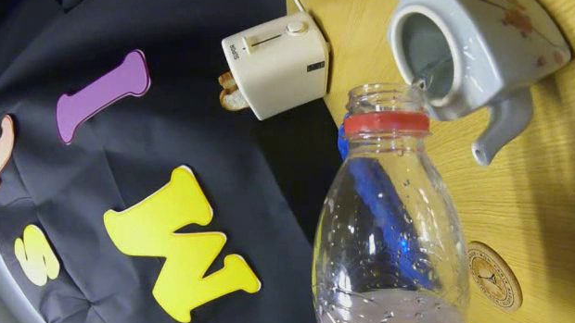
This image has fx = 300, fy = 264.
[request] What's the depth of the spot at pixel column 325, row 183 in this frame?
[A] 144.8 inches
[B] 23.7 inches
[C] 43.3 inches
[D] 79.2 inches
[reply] [B]
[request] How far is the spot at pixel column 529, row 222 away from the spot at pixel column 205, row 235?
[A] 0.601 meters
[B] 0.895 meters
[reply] [A]
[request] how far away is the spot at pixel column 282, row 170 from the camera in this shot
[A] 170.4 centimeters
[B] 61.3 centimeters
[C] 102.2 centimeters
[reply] [B]
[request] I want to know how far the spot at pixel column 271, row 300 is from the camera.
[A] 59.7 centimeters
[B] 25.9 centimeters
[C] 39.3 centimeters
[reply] [A]
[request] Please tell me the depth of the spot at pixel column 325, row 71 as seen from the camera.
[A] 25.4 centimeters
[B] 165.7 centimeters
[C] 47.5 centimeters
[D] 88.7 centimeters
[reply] [C]
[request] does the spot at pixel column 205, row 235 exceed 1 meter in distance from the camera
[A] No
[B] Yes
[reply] [A]
